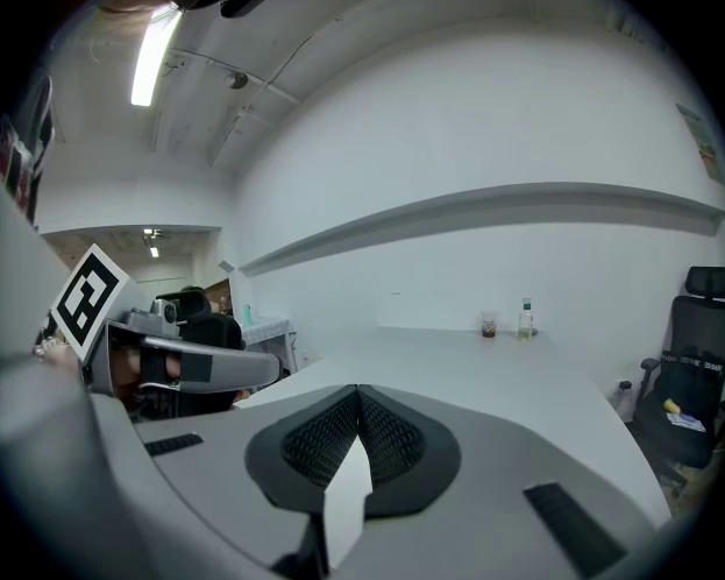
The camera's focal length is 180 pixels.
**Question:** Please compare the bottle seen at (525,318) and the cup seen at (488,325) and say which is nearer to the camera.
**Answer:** the bottle

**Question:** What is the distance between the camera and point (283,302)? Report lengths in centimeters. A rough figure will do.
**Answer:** 186 centimeters

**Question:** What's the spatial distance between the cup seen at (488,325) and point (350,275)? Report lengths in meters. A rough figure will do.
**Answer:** 0.95 meters

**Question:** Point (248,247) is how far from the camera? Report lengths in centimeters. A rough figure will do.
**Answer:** 195 centimeters

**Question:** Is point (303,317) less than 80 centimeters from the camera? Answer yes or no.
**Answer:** no

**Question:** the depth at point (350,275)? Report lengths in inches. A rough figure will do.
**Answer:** 52 inches

